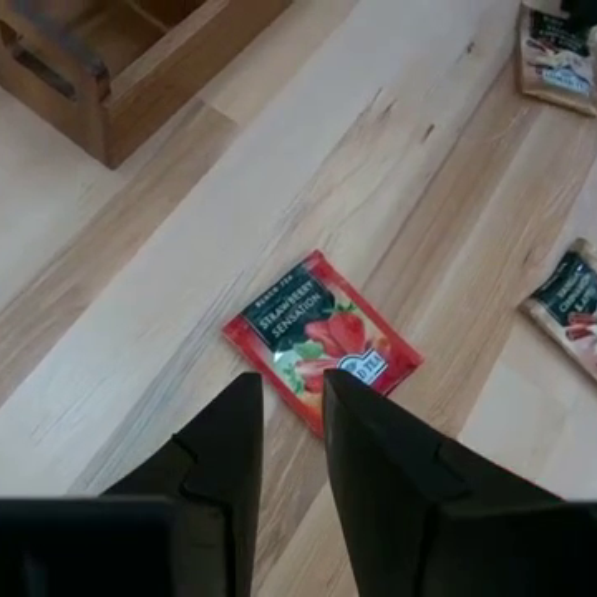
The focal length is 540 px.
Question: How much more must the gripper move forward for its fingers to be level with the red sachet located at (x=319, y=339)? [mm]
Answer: Looks like 137 millimeters.

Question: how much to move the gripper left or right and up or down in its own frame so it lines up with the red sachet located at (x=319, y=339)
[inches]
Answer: Go 0.9 inches right and 1.9 inches down.

